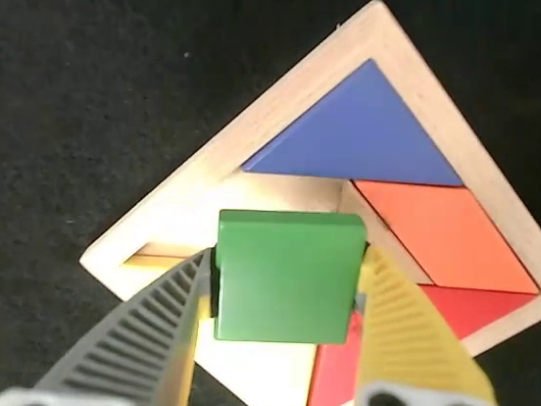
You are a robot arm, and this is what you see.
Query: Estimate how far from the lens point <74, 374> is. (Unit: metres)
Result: 0.082 m
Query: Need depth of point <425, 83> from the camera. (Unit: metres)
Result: 0.135 m
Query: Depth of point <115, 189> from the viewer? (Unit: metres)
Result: 0.155 m
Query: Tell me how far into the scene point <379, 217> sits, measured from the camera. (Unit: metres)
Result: 0.152 m
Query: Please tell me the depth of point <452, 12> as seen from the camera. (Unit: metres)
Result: 0.132 m
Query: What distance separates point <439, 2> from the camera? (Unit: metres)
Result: 0.131 m
